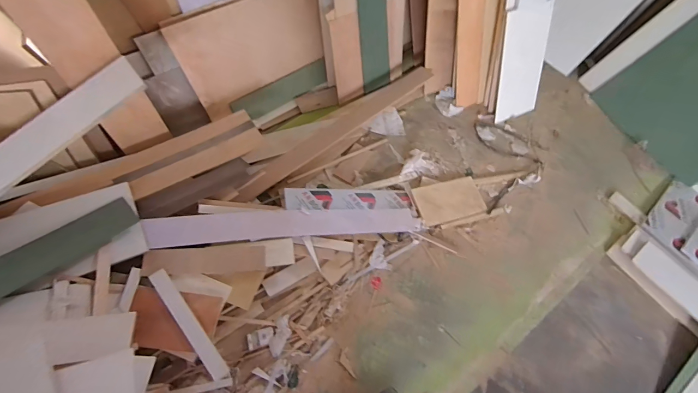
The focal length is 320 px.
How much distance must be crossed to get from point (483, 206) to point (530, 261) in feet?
1.109

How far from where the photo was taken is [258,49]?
1656mm

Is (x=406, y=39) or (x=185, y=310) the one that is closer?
(x=185, y=310)

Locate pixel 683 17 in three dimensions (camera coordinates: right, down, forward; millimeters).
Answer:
(1885, -1008, 1790)

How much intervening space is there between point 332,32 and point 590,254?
1704 millimetres

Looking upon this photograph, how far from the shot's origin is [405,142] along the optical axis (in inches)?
72.97

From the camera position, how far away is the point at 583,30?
6.808 feet

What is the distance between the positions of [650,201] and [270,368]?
6.900 ft

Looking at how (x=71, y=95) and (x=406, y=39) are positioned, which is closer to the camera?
(x=71, y=95)

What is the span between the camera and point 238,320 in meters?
1.272

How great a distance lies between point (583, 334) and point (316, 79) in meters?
1.817

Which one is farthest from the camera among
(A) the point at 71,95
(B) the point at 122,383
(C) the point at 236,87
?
(C) the point at 236,87

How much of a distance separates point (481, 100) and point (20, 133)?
212.0 centimetres

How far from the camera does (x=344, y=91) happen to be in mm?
1812

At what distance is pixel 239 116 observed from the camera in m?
1.441

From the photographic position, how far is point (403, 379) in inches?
49.84

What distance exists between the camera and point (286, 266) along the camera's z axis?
1334mm

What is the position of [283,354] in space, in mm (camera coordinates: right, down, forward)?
(-260, 630, 1266)

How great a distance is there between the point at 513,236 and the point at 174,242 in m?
1.527

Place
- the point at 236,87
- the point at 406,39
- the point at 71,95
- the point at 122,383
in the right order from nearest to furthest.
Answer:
1. the point at 122,383
2. the point at 71,95
3. the point at 236,87
4. the point at 406,39

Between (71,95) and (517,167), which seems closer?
(71,95)

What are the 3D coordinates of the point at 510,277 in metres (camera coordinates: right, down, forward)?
(0.766, 0.381, 1.503)

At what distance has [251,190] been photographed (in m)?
1.455
